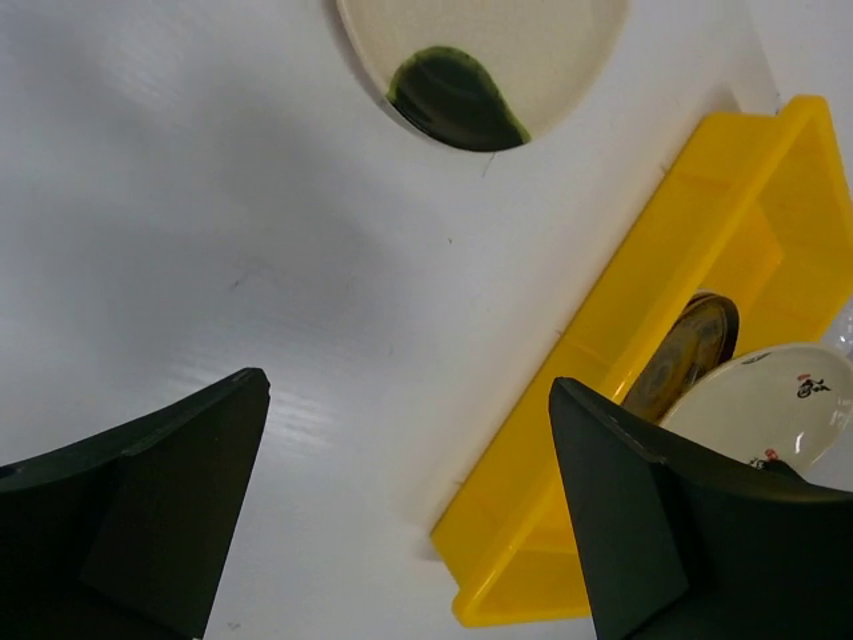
[request] The cream plate @ <777, 403>: which way does the top plate @ <484, 74> have to move to get there, right or left?
[reply] right
[request] Answer farther or closer: relative to the camera, which way must the top plate @ <484, 74> move to reach the yellow plastic bin @ <780, 210>?
[reply] farther
[request] If the robot picked up the cream plate @ <777, 403>, which way would it have to carry it in the image to reach the top plate @ <484, 74>, down or up?
[reply] up
[request] To place the cream plate @ <777, 403> at the yellow plastic bin @ <780, 210>, would a person move it down or up in the picture?
[reply] up
[request] If the top plate @ <484, 74> were picked up and set down at the yellow plastic bin @ <780, 210>, which way would it have moved across the image: left or right?
[reply] right
[request] Imagine the robot picked up the cream plate @ <777, 403> and placed it at the top plate @ <484, 74>. Would it have moved the object closer to the camera or farther from the camera?
[reply] closer
